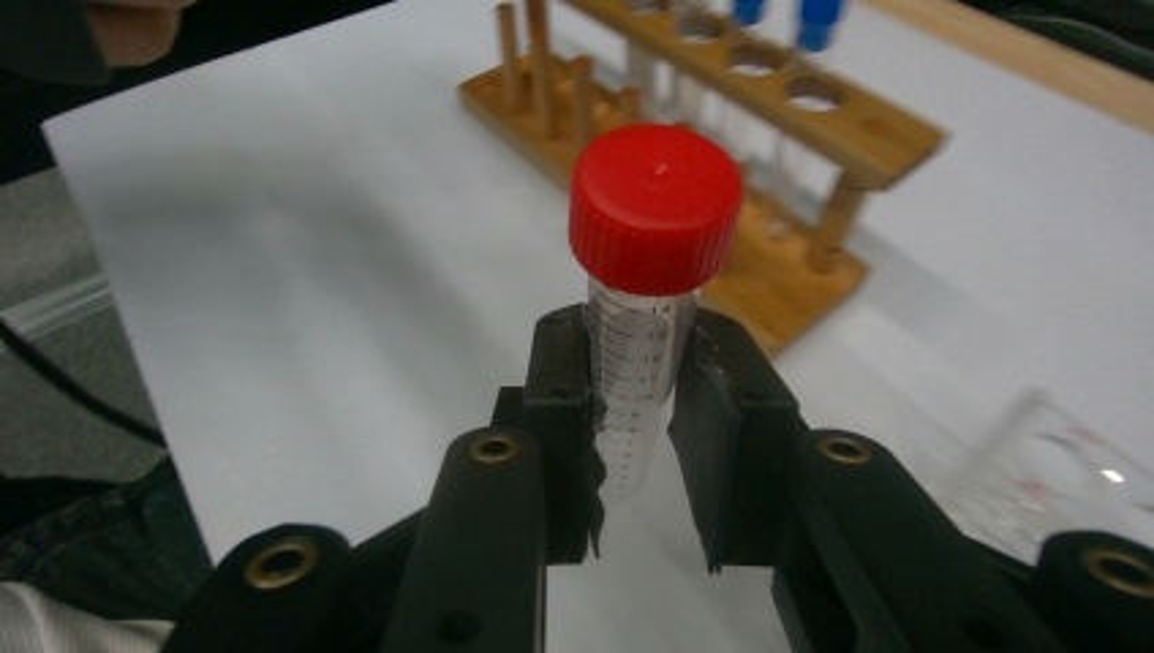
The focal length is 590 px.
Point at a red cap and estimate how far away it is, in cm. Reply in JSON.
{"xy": [654, 197], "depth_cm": 5.7}
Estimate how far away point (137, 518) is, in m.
0.285
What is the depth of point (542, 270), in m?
0.284
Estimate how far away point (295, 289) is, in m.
0.280
